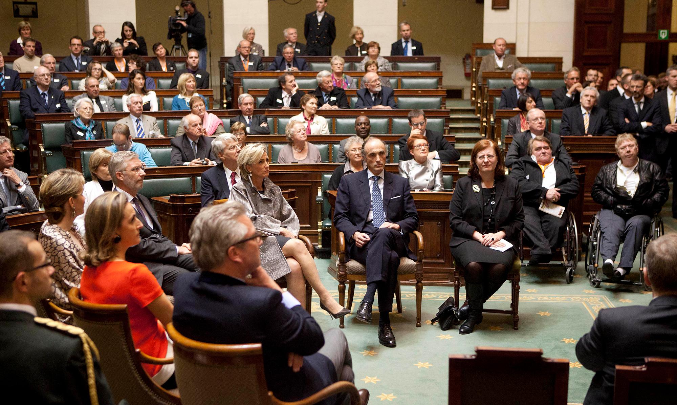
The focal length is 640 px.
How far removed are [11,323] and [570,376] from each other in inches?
113

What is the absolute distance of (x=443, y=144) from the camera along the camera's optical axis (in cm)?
655

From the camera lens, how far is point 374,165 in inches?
173

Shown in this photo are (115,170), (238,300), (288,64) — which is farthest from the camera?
(288,64)

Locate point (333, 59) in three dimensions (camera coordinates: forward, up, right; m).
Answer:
(8.78, 1.96, -0.07)

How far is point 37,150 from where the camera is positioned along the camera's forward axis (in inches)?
284

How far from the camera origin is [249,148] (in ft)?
13.0

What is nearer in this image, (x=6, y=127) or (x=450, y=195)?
(x=450, y=195)

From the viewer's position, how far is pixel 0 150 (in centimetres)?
459

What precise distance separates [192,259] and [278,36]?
12393 millimetres

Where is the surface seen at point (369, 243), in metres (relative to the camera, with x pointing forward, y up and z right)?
(4.21, -0.27, 0.21)

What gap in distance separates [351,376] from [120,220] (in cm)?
107

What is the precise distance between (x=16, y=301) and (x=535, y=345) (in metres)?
3.11

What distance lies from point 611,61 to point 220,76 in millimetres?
6517

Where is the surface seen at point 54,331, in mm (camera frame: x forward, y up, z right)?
(1618, -325, -715)

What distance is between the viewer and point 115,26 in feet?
37.6

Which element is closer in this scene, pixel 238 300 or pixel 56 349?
pixel 56 349

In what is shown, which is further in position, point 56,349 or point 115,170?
point 115,170

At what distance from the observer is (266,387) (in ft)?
6.18

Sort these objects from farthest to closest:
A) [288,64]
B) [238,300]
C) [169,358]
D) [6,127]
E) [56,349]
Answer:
1. [288,64]
2. [6,127]
3. [169,358]
4. [238,300]
5. [56,349]

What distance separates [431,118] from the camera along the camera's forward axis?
763 centimetres

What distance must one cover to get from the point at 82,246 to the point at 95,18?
9.53m

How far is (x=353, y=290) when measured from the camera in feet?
14.8
